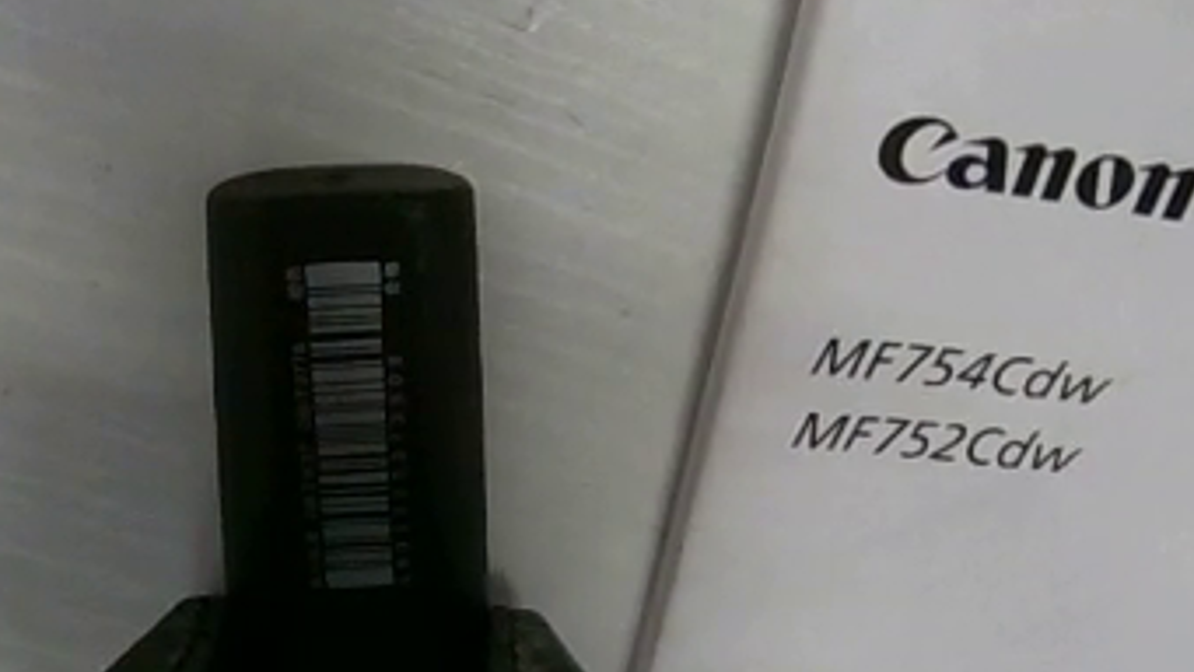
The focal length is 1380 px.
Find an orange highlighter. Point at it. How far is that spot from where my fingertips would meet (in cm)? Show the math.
Where the fingertips would meet: pixel (361, 637), depth ≈ 14.9 cm
Orange highlighter: pixel (348, 372), depth ≈ 12.4 cm
Forward = object depth - fingertip depth = 12.4 - 14.9 = -2.5 cm
Right of the fingertips ≈ 0.0 cm
Down from the fingertips ≈ -2.7 cm
Distance = sqrt(forward^2 + right^2 + down^2) = sqrt((-2.5)^2 + 0.0^2 + (-2.7)^2) = 3.7 cm
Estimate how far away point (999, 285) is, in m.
0.132
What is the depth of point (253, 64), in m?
0.123
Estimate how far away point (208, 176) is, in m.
0.128
